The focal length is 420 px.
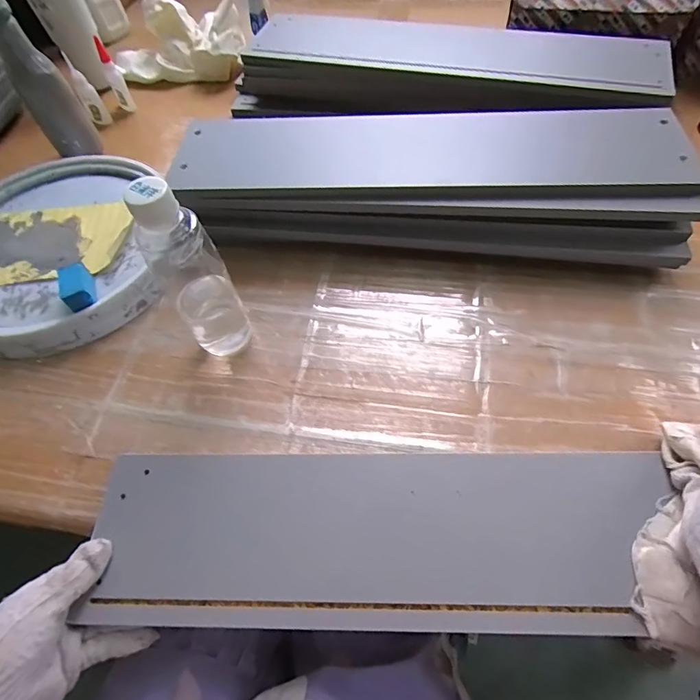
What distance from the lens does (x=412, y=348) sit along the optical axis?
43.6 centimetres

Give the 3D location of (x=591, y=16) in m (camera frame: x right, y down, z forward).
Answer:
(0.339, -0.467, 0.594)

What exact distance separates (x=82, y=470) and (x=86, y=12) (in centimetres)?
71.5

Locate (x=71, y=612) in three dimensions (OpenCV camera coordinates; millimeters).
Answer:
(-208, 196, 316)

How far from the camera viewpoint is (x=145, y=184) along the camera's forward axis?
301 mm

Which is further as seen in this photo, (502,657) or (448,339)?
(502,657)

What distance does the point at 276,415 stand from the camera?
40.9 cm

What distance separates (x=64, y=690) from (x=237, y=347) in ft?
0.98

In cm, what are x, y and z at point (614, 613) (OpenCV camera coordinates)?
(18.9, 18.8, 30.2)

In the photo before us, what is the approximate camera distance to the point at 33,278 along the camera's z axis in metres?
0.48

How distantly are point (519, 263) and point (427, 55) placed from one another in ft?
1.38

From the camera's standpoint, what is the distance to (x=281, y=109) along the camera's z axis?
28.30 inches

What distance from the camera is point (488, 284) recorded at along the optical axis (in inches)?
18.67

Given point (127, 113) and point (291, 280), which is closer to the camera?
point (291, 280)

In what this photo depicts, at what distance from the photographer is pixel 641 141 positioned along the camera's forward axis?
0.64m

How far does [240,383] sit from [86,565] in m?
0.19

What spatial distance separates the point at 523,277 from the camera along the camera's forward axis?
47.7 cm

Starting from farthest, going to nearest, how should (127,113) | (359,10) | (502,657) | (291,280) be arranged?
(502,657), (359,10), (127,113), (291,280)

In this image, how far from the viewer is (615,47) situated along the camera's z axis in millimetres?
579

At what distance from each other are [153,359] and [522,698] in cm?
104.9

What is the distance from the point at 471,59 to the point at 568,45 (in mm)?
137

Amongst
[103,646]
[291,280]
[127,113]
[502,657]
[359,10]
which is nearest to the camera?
[103,646]
